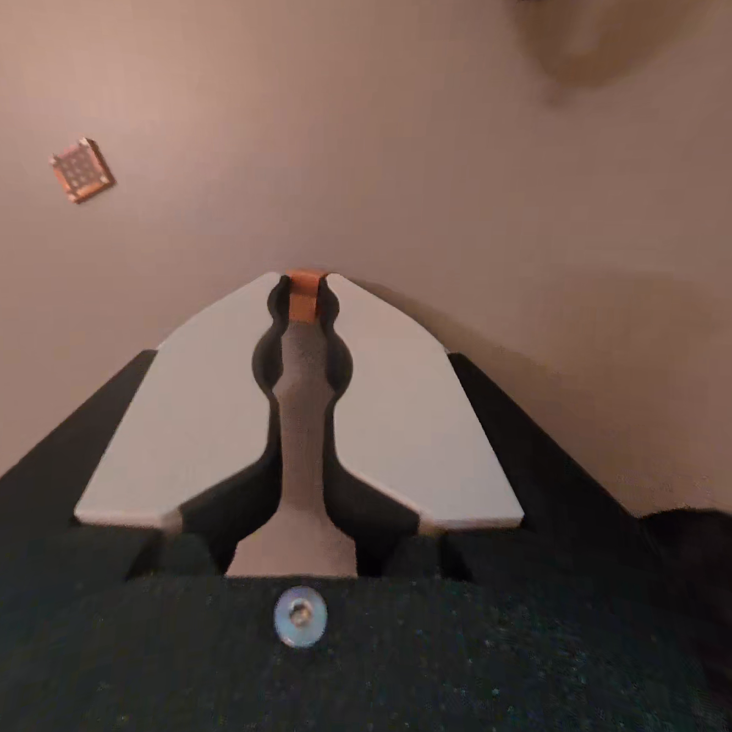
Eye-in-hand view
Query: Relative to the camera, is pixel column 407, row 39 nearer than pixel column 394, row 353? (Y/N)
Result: N
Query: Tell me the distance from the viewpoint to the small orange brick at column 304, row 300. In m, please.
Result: 0.145 m
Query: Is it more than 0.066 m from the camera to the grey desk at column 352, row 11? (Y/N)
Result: Y
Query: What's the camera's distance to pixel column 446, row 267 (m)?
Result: 0.150 m
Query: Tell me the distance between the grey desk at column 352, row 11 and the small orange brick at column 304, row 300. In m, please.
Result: 0.090 m
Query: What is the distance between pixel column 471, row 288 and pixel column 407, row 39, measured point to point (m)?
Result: 0.081 m
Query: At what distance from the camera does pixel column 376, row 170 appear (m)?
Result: 0.138 m
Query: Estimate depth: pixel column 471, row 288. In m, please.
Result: 0.153 m
